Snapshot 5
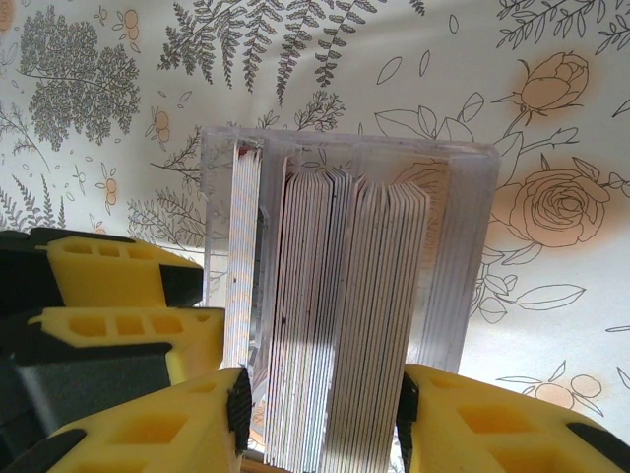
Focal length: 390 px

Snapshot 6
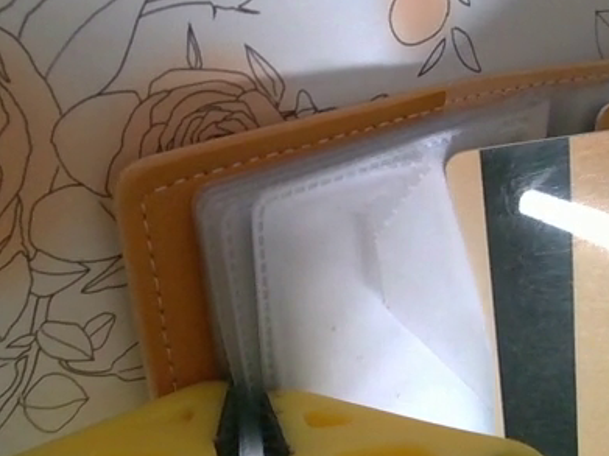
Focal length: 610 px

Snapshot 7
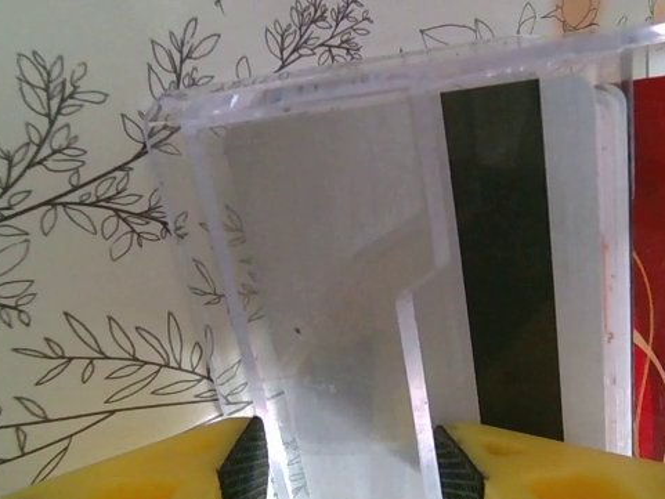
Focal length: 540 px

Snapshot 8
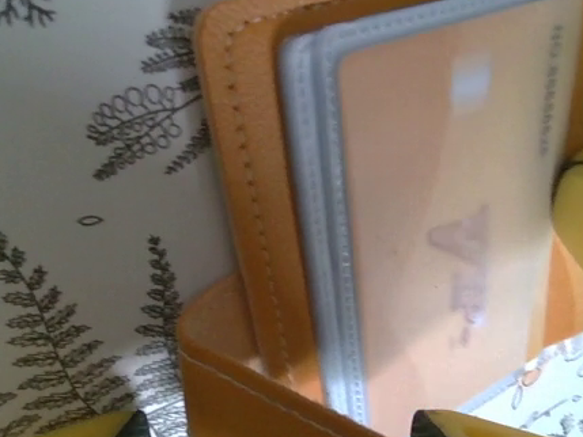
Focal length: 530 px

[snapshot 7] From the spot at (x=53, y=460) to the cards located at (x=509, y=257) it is 7.8 centimeters.
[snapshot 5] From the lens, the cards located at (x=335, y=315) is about 9.7 centimeters away.
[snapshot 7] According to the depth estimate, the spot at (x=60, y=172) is 8.2 centimeters from the camera.
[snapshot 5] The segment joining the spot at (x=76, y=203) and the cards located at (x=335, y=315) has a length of 24.0 centimeters.
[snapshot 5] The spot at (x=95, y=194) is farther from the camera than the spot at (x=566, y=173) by 12.4 centimeters.
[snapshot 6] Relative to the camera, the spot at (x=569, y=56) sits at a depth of 12.1 centimeters.
